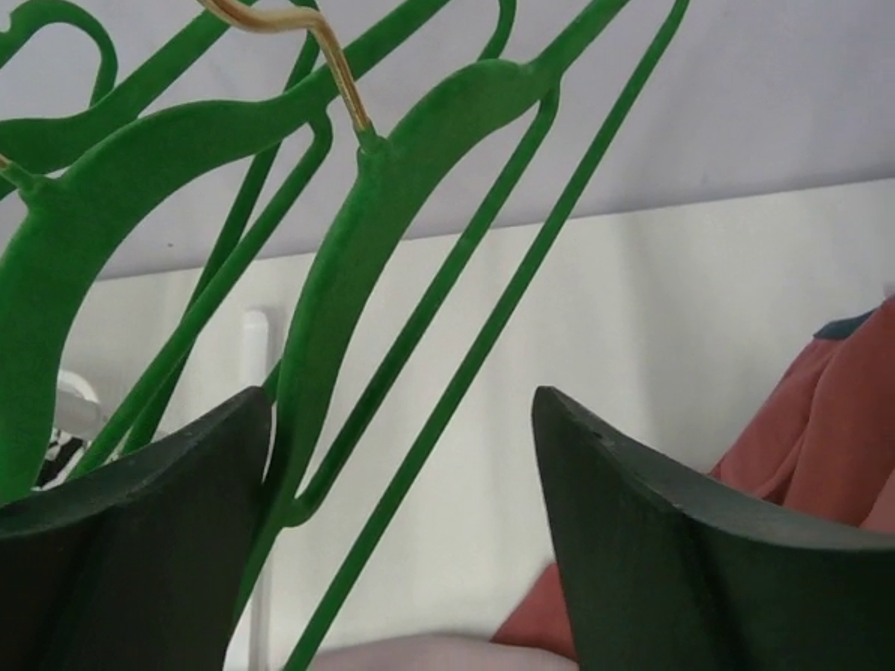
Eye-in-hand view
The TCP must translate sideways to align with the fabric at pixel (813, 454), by 24.7 centimetres to the right.
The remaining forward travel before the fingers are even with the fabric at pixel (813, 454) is 8.2 centimetres.
